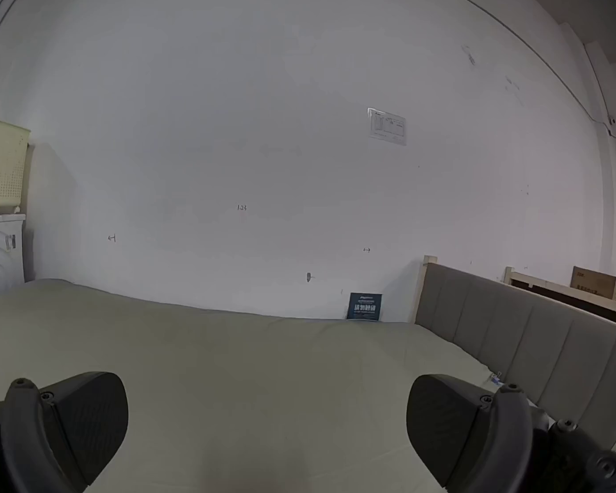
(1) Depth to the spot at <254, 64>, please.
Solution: 1011 millimeters
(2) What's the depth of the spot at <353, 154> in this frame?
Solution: 1147 millimeters
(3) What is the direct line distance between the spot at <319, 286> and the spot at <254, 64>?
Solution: 1134 millimeters
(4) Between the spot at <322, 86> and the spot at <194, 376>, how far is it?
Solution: 1304 millimeters
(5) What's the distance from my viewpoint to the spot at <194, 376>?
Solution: 532 millimeters
